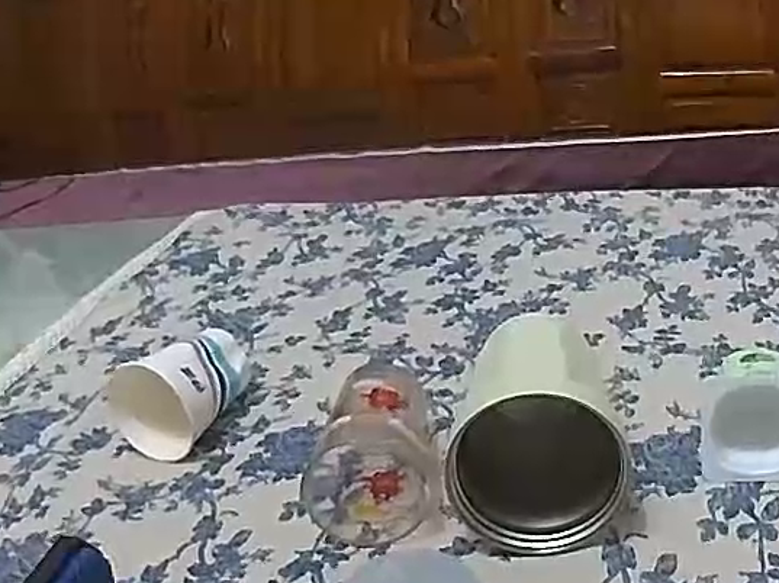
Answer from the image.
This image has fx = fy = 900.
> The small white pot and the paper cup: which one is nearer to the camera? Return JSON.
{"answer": "small white pot"}
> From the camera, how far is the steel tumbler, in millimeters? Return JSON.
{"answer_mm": 456}
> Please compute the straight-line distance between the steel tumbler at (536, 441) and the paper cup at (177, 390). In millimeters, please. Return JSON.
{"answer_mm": 228}
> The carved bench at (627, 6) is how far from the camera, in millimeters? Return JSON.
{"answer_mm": 1458}
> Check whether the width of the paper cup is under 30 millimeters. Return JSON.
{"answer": false}
